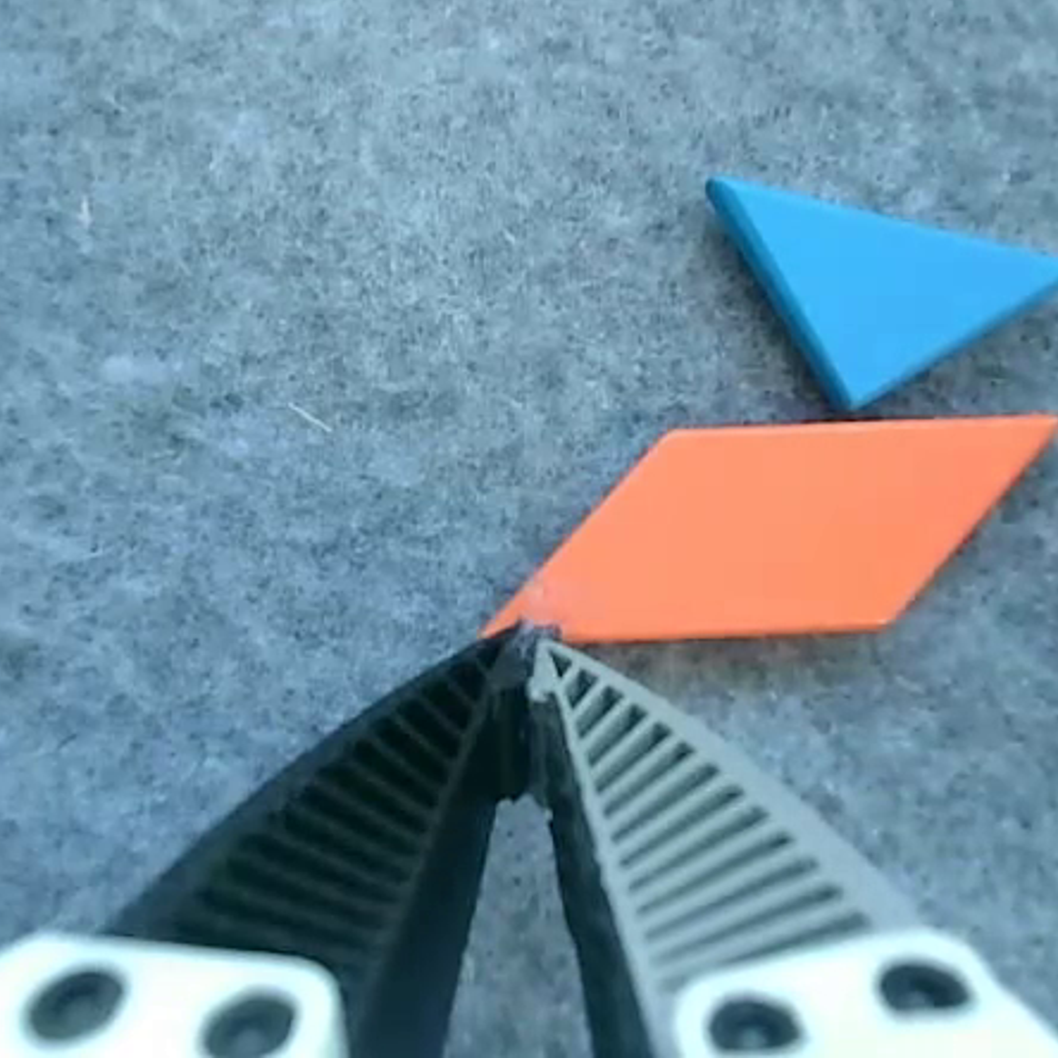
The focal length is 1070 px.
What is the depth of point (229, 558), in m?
0.136
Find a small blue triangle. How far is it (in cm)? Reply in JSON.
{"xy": [882, 296], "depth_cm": 13.0}
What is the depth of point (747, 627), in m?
0.126
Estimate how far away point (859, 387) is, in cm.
13.0
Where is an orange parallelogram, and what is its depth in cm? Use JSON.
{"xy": [744, 532], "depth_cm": 12.7}
